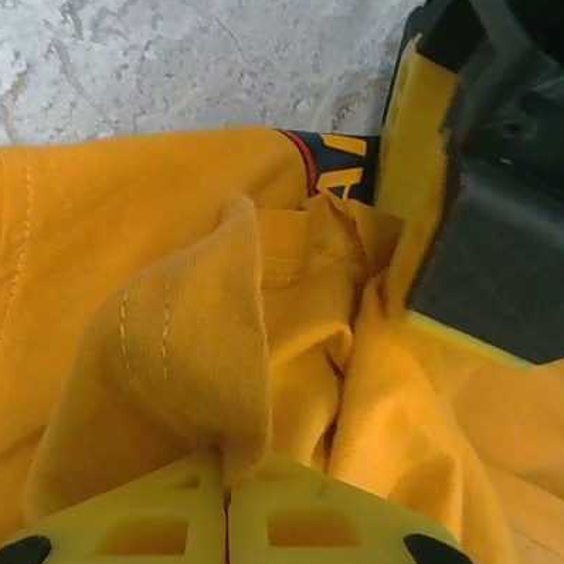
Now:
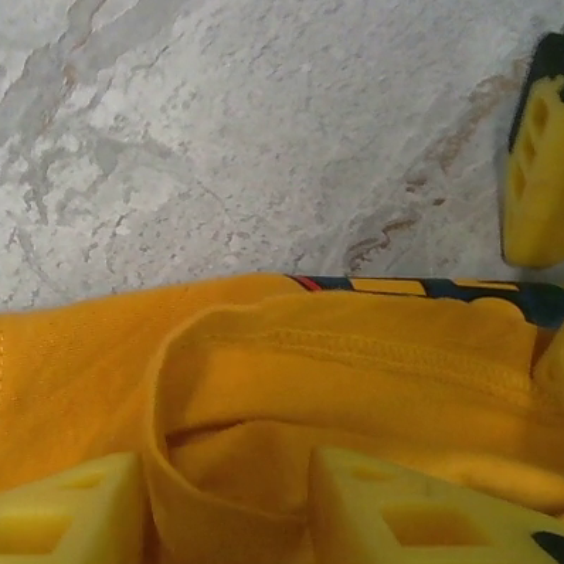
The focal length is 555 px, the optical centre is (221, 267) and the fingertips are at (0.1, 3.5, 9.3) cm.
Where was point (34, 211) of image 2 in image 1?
[70, 25]
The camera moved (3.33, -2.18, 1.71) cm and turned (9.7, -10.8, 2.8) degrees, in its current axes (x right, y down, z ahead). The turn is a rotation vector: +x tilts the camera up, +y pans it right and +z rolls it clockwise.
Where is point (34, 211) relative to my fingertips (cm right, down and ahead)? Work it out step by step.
Match in image 1: (70, 25)
Lens distortion: small
Corrected for the turn = (70, 25) rotated by (-9.7, 10.8, -2.8) degrees = (175, 141)
Disparity in x = 175 − 34 = 141 px
Pixels from centre = 175 − 221 = -46 px
Depth = (focal length × move right − pixels from centre × move ahead) / disparity = (555 × 3.33 − (-46) × 1.71) / 141 = (1848.15 − (-78.66)) / 141 = 1926.81 / 141 = 13.7 cm
Right of the camera = (x − centre x) × depth / focal length = (34 − 221) × 13.7 / 555 = -4.6 cm
Down from the camera = (y − centre y) × depth / focal length = (211 − 267) × 13.7 / 555 = -1.4 cm
From the fingertips = (right, down, depth) − fingertips = (-4.6, -1.4, 13.7) − (0.1, 3.5, 9.3) = (-4.7, -4.9, 4.4) cm
Between the fingers? no
